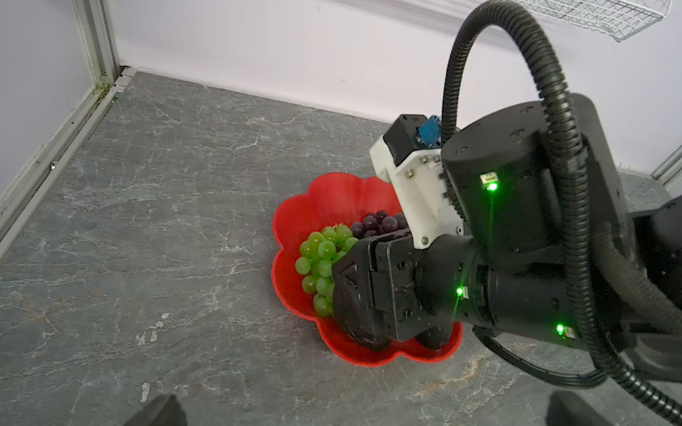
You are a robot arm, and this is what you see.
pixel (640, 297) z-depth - 14.5cm
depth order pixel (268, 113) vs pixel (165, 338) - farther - pixel (268, 113)
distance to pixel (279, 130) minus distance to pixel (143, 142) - 8.4cm
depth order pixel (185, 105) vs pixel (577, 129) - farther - pixel (185, 105)
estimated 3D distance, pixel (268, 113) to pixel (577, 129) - 55.8cm
